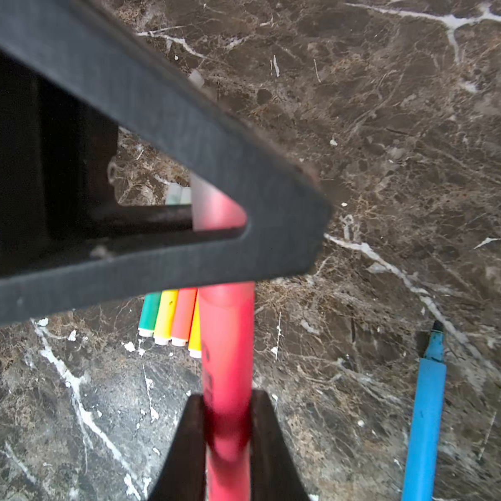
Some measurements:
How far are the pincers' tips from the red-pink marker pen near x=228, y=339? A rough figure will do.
Approximately 3 cm.
